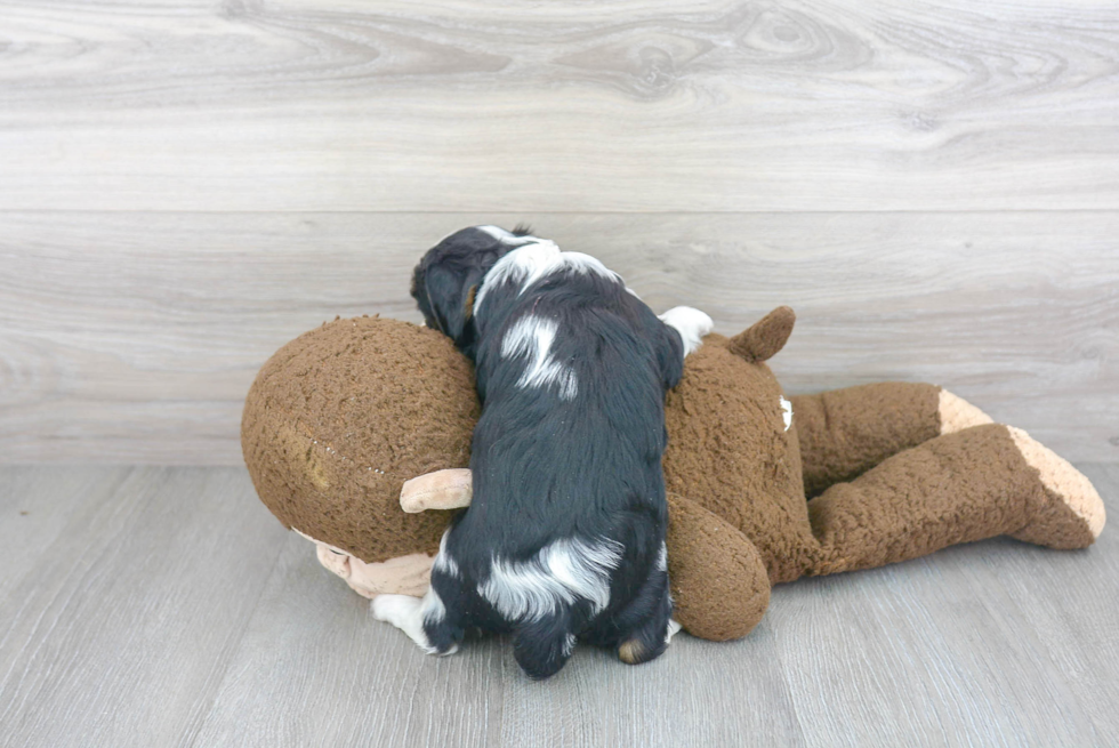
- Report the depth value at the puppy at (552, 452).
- 66.6 cm
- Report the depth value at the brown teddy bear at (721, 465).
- 75.9 cm
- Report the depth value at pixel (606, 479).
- 66.9 cm
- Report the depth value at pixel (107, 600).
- 80.0 cm
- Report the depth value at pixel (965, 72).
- 83.2 cm
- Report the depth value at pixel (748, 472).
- 76.2 cm
